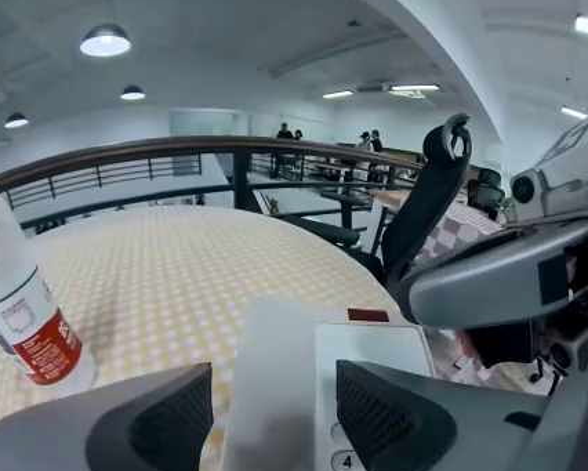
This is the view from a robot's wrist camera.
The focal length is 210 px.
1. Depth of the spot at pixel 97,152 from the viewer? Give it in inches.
I'd say 23 in.
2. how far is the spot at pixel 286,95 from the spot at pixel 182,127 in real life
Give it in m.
Straight line: 3.32 m.
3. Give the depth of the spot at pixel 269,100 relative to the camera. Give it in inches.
About 236 in.
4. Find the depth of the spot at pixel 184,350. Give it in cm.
Depth: 18 cm.
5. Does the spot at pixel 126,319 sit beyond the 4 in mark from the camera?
Yep.
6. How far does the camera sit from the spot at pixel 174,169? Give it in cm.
561 cm.
